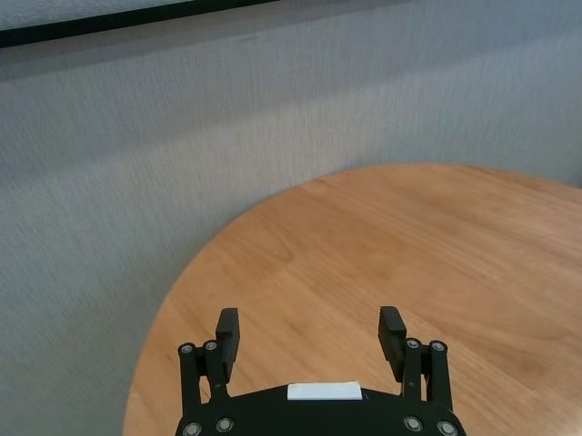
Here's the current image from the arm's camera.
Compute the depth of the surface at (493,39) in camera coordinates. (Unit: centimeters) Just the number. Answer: 54.9
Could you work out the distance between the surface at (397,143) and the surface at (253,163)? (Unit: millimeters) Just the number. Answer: 253
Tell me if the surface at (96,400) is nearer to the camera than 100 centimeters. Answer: yes
